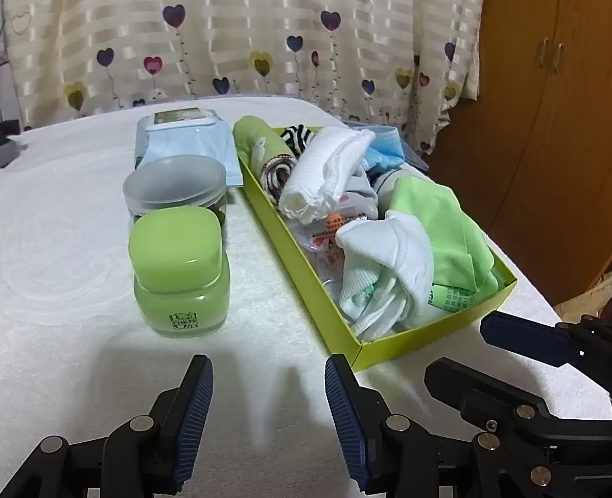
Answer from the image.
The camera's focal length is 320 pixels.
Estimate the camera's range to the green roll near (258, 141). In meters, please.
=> 0.264 m
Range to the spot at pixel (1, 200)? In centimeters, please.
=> 24.7 cm
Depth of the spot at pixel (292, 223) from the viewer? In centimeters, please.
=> 21.1 cm
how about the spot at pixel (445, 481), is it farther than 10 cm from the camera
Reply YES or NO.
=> NO
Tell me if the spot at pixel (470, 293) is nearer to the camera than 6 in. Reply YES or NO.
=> NO
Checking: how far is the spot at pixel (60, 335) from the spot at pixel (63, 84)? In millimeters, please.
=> 669 mm
